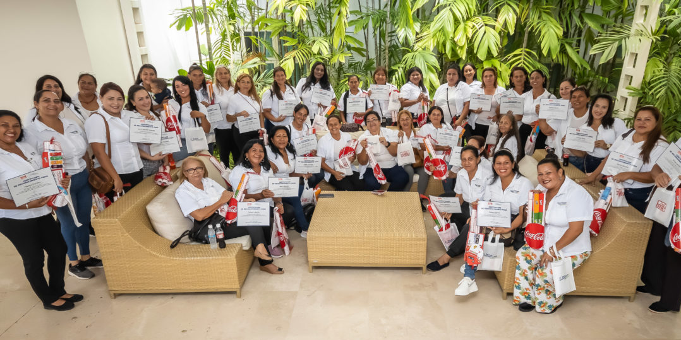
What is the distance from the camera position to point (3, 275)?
11.9 ft

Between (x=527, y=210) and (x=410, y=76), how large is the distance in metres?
2.85

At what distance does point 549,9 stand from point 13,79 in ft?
23.2

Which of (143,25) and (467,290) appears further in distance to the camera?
(143,25)

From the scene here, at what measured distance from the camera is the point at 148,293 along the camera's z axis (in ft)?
10.7

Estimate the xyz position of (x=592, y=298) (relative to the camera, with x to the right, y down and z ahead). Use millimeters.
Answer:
(1844, 936, 2984)

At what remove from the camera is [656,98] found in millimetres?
4344

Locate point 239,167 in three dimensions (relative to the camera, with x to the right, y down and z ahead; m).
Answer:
(-0.84, -0.02, 3.57)

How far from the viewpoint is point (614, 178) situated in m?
2.90

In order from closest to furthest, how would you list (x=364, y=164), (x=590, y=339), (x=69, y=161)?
(x=590, y=339) → (x=69, y=161) → (x=364, y=164)

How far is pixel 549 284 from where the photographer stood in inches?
108

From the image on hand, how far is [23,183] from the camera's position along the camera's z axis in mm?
2559

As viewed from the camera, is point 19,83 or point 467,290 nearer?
point 467,290

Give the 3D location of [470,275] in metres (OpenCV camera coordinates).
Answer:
(0.94, 0.76, 2.99)

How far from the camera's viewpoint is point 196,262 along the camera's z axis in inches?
121

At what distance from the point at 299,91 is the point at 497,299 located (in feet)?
10.7

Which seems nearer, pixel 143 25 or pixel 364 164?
pixel 364 164

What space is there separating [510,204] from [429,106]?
2.55 meters

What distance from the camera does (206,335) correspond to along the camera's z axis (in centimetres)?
282

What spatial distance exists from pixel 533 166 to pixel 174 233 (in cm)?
302

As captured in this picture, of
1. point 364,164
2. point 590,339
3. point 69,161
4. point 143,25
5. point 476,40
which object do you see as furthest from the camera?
point 143,25

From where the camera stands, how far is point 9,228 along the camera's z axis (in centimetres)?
273

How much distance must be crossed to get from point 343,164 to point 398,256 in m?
1.26
